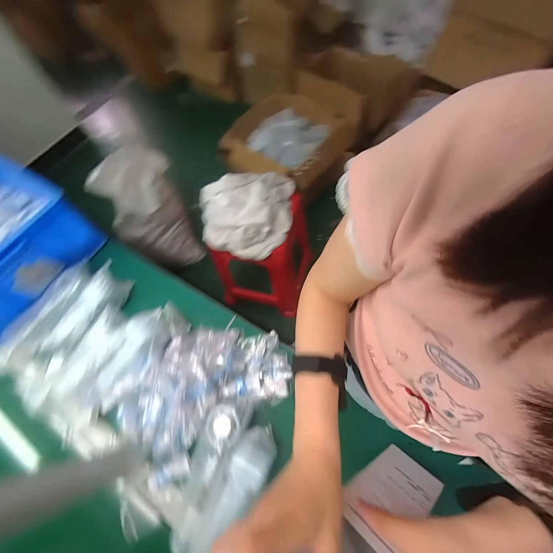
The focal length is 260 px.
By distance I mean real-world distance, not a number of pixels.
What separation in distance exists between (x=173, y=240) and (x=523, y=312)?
4.601ft

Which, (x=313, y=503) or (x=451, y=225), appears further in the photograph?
(x=313, y=503)

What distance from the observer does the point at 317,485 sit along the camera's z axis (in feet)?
0.746

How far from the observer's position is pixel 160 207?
3.985 ft

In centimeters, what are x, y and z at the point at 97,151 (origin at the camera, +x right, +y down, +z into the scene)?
(-124.9, -87.7, 180.3)

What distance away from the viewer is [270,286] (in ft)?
3.960

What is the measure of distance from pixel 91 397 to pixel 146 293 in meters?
0.240

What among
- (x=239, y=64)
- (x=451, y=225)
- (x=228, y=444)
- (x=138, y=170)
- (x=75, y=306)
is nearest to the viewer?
(x=451, y=225)

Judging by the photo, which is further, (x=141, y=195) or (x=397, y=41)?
(x=397, y=41)

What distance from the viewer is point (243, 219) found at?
0.790 meters

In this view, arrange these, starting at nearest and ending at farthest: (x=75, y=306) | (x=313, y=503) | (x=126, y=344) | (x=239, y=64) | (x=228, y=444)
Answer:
(x=313, y=503)
(x=228, y=444)
(x=126, y=344)
(x=75, y=306)
(x=239, y=64)

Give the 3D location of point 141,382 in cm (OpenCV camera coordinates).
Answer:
(-23.6, 18.6, 45.3)

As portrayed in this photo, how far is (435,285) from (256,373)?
1.278 feet

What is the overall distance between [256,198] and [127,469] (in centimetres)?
69.8

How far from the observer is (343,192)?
0.216 m

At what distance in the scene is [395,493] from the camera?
1.009 feet

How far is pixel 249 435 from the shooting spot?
16.46 inches

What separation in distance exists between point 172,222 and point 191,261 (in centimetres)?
25.6

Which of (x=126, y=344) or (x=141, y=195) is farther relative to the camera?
(x=141, y=195)

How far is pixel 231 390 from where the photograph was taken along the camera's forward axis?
469mm

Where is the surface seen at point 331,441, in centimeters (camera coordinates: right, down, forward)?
(5.5, 16.4, 25.6)

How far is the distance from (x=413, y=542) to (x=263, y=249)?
27.78 inches

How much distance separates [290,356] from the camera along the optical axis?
1.662 feet
